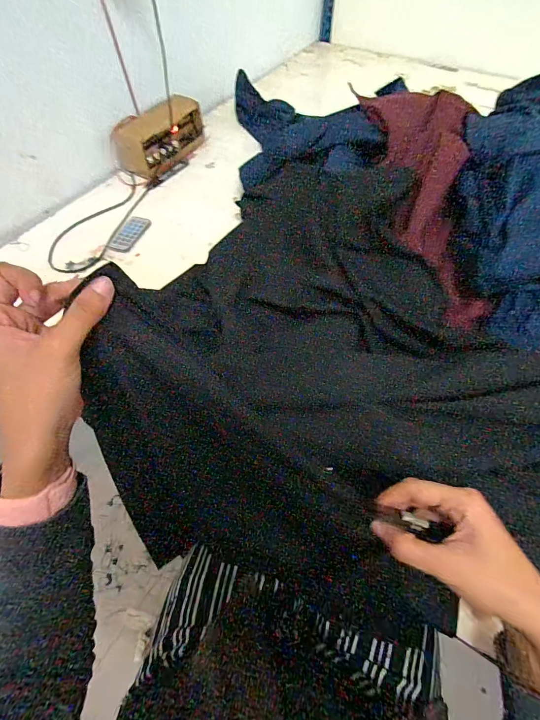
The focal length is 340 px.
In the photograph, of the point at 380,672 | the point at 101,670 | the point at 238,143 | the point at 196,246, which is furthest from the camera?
the point at 101,670

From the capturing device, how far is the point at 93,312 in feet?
0.771

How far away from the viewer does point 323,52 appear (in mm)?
962

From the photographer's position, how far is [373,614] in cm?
44.2

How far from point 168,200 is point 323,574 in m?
0.677

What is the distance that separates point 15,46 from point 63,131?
118 mm

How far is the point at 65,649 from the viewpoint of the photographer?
1.001ft

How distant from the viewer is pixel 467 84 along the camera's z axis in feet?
2.842

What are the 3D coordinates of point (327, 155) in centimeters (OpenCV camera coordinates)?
(8.9, -31.6, 52.0)

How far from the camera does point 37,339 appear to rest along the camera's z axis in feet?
0.741

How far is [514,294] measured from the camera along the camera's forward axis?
42.0 cm

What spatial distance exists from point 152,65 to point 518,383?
2.757ft

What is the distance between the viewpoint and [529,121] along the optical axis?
467mm

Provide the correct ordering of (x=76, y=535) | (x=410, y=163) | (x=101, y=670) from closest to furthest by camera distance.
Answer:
1. (x=76, y=535)
2. (x=410, y=163)
3. (x=101, y=670)

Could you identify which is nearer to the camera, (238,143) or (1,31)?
(1,31)

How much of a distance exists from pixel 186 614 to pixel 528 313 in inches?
22.48

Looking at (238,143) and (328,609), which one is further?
(238,143)

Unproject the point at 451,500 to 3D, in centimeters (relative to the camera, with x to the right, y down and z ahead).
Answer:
(13.9, 10.8, 25.8)

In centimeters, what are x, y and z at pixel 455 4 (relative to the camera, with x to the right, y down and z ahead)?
(67.7, -130.3, 123.0)

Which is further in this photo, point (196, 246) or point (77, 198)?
point (77, 198)

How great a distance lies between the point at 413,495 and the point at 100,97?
30.31 inches

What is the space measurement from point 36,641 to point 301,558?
1.026 ft

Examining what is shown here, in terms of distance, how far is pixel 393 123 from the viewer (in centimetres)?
49.6
